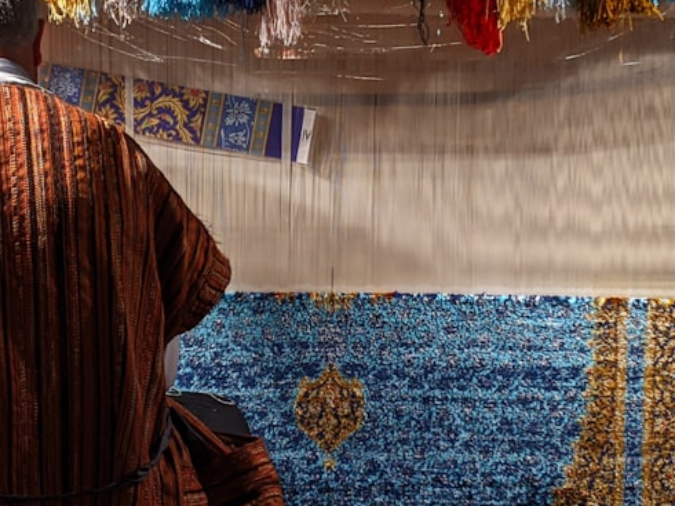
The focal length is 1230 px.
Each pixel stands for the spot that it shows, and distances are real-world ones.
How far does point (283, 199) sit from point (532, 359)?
651mm

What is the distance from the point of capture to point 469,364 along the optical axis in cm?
275

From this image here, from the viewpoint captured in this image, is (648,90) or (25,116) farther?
(648,90)

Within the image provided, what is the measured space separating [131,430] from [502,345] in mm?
1230

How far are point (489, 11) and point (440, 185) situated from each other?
15.9 inches

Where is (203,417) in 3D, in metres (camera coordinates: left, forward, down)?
(0.26, 2.38, 0.31)

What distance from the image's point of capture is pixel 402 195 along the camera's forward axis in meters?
2.70

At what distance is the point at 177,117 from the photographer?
263cm

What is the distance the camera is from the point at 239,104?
264 cm

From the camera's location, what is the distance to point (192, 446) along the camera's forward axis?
203cm

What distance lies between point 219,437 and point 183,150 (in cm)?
75

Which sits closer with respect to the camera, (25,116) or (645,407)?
(25,116)

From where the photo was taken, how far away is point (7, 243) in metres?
1.61

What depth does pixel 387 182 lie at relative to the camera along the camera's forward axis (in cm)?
269

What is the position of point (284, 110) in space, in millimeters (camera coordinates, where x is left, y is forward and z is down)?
(115, 2649, -307)

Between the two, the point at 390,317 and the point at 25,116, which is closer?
the point at 25,116

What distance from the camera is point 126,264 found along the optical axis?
169 centimetres

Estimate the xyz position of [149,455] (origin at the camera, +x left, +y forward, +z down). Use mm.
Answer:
(271, 1784, 291)

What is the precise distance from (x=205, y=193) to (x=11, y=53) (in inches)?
38.1

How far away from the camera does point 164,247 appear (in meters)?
1.81

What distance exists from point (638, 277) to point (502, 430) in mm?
449
